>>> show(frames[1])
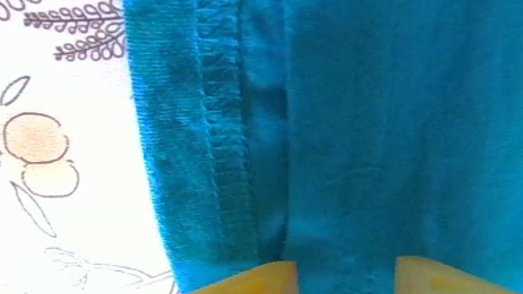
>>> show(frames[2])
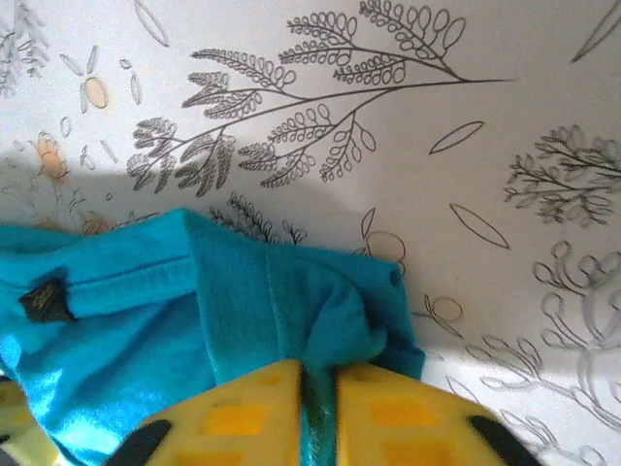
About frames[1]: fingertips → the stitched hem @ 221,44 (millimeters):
49
